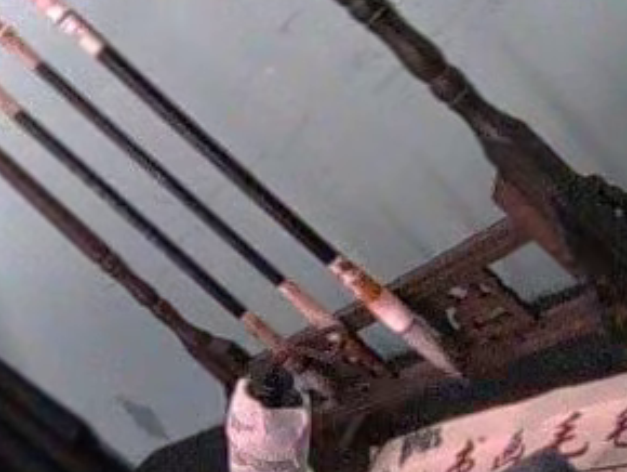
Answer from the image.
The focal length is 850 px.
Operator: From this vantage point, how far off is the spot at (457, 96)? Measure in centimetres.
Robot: 30.6 cm
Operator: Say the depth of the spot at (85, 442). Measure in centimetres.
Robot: 106.4 cm
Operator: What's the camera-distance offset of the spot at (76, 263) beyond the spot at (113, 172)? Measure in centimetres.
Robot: 14.7 cm
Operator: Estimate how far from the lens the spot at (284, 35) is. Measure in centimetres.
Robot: 47.5 cm
